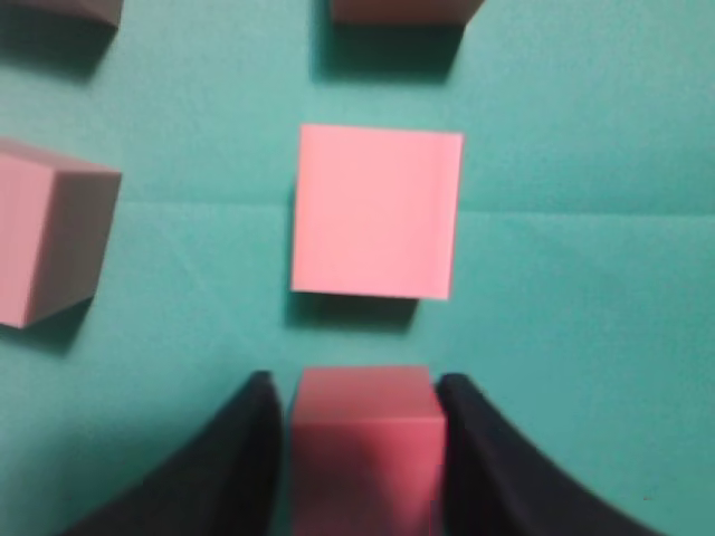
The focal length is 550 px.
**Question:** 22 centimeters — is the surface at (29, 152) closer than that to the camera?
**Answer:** Yes.

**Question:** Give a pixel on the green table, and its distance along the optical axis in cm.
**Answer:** (581, 280), 14.1 centimeters

